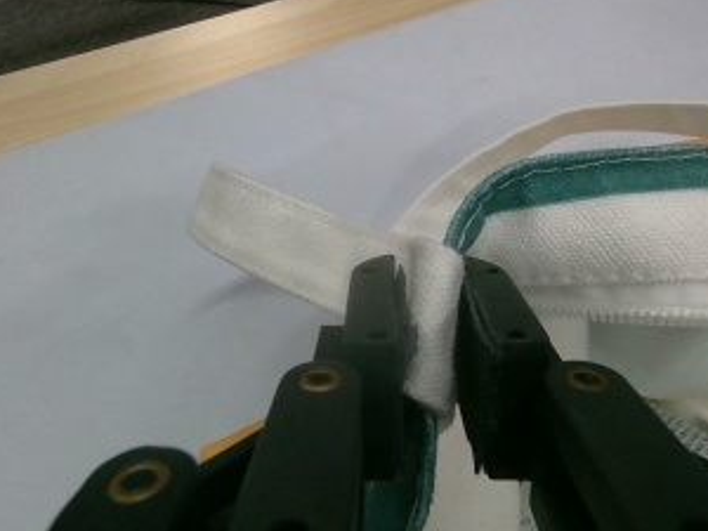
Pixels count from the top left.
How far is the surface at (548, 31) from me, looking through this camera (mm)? 345
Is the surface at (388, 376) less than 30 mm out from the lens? No.
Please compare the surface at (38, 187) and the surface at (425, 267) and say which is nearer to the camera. surface at (425, 267)
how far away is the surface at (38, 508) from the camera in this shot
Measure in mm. 194
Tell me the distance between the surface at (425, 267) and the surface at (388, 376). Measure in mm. 29
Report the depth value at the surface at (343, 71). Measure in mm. 307
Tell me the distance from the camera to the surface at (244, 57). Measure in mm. 324
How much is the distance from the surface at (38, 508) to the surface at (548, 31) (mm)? 386
